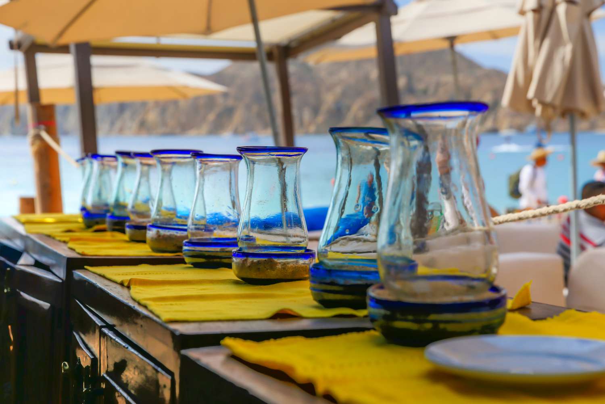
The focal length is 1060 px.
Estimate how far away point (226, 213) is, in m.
1.627
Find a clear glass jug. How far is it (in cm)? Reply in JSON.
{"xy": [436, 206], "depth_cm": 130.1}
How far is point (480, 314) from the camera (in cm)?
128.8
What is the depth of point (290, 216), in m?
1.508
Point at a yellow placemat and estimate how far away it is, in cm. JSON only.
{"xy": [215, 294], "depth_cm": 145.4}
